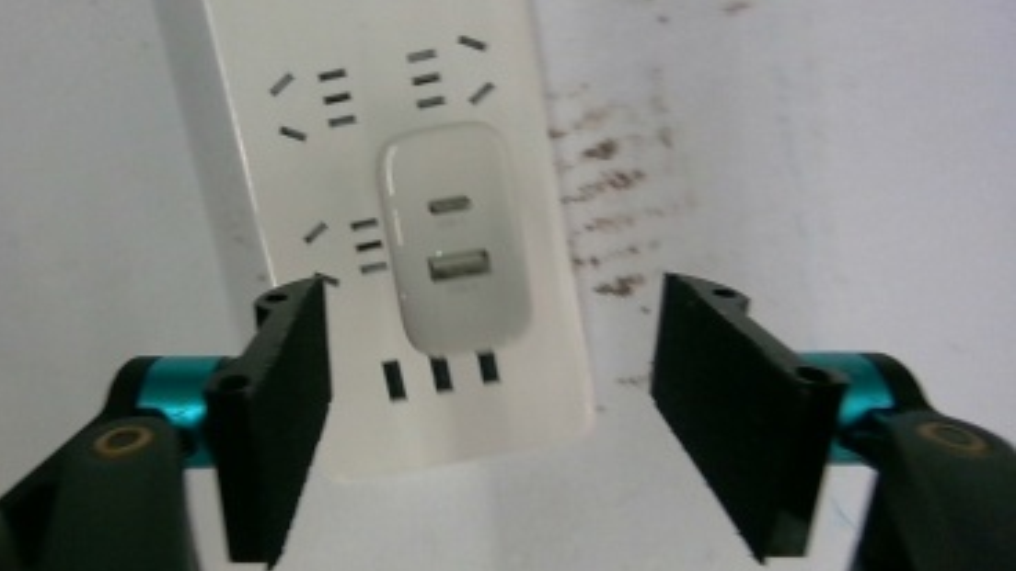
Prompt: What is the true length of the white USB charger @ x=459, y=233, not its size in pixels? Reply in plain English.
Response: Maybe 6.5 centimetres.

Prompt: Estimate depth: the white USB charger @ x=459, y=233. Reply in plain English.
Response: Maybe 17.1 centimetres.

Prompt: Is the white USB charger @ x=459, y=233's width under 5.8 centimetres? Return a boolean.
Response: True

